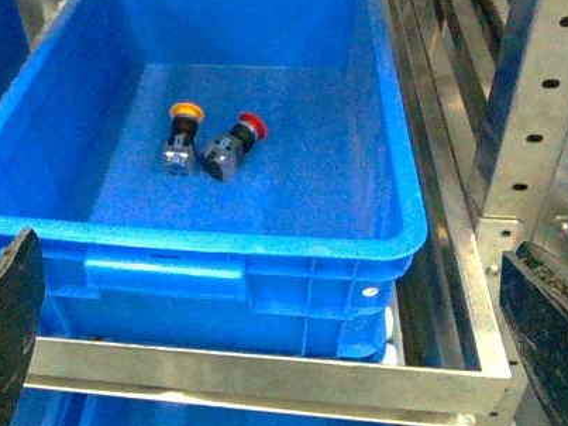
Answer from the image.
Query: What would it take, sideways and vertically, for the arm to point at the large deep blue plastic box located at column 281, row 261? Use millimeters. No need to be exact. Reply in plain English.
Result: I'd say 27mm right and 170mm down.
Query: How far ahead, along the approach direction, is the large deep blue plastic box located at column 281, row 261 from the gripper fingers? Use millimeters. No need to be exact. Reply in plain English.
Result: Something like 183mm.
